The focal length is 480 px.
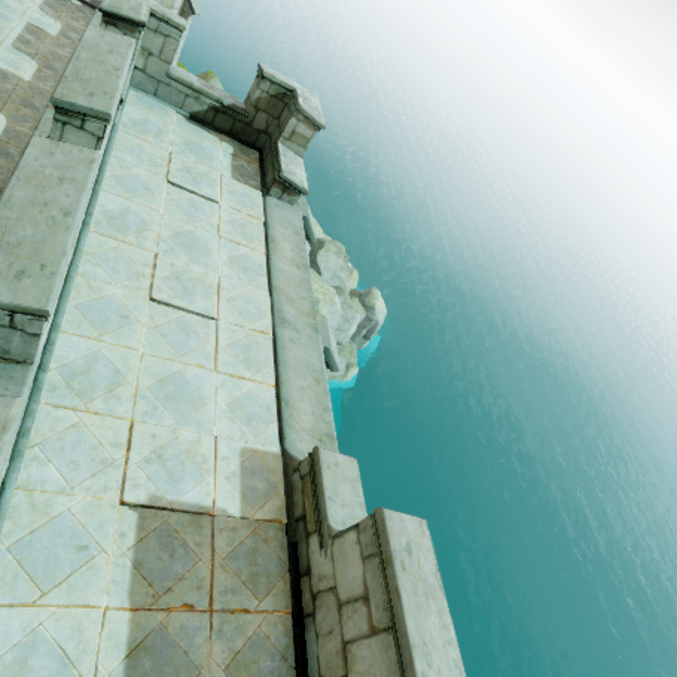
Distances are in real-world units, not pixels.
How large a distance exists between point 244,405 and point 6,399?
3055 mm

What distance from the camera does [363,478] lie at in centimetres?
4762

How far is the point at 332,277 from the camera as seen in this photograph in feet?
116

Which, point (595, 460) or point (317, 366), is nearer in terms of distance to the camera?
point (317, 366)

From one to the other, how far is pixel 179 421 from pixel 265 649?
231 centimetres

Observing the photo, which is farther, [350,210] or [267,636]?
[350,210]

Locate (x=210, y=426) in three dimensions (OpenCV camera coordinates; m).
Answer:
(-1.45, 0.98, 5.17)

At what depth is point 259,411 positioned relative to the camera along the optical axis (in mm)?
5729

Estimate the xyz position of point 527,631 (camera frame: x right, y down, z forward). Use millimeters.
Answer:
(19153, 30353, 51374)

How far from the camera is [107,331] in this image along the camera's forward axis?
200 inches

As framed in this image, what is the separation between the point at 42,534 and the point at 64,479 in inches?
19.5

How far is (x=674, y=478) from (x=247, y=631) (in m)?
99.6

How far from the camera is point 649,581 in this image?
189 feet

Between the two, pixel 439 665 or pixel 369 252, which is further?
pixel 369 252

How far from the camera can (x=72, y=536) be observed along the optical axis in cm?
372

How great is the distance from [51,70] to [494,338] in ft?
253

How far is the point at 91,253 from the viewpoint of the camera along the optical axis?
18.4ft

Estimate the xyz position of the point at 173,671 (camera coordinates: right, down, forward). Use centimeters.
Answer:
(-133, 267, 363)

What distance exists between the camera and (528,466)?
186ft

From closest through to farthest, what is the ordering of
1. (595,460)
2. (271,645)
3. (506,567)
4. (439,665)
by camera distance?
1. (439,665)
2. (271,645)
3. (506,567)
4. (595,460)

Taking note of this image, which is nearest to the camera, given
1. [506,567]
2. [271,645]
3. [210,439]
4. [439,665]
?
[439,665]

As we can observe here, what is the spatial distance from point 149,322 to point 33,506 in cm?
247

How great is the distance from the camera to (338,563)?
4282 mm
